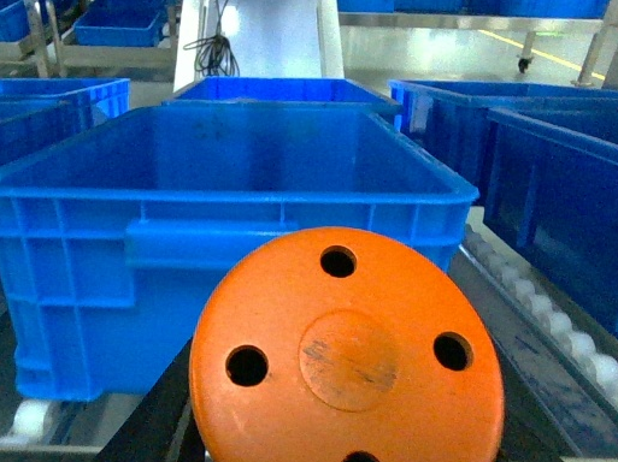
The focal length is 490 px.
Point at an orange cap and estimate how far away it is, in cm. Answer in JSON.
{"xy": [347, 390], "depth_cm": 6.3}
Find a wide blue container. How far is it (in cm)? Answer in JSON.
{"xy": [113, 229], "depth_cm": 29.0}
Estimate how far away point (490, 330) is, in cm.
43.8
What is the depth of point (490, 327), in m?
0.443
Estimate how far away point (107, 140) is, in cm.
52.2
